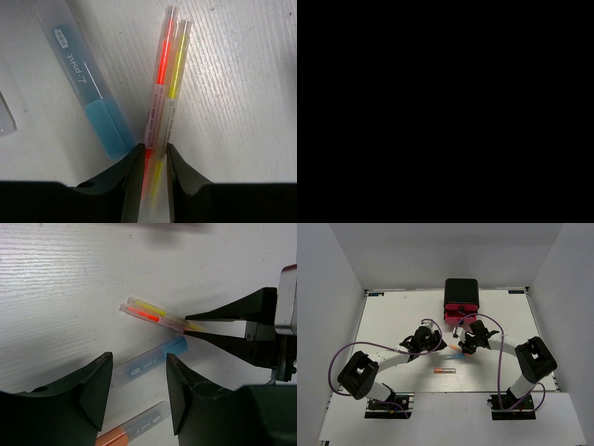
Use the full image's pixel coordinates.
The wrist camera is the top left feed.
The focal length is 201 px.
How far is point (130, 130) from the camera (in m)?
0.16
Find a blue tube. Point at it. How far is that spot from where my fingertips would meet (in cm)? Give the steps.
Where the fingertips would meet: at (155, 148), depth: about 14.9 cm
Blue tube: at (86, 87), depth: about 13.7 cm
Ahead = object depth - fingertip depth = 13.7 - 14.9 = -1.2 cm
Right of the fingertips: about -4.7 cm
Down from the fingertips: about -4.3 cm
Total distance = sqrt(ahead^2 + right^2 + down^2) = sqrt((-1.2)^2 + (-4.7)^2 + (-4.3)^2) = 6.5 cm
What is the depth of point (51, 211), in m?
0.04
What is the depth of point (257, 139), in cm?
15.6
